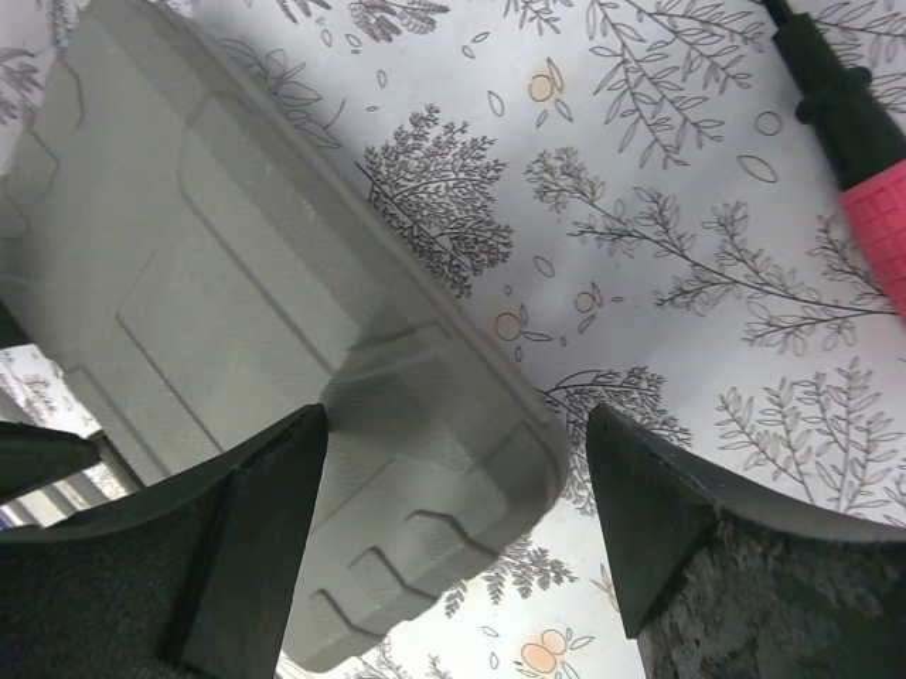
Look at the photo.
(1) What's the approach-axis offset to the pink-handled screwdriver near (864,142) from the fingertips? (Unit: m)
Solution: That'd be 0.035 m.
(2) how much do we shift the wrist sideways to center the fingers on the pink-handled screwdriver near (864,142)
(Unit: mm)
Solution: Something like 94 mm to the right.
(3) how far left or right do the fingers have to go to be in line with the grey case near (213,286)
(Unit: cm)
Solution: Around 7.0 cm to the left.
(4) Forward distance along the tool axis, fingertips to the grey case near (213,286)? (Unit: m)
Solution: I'd say 0.033 m.
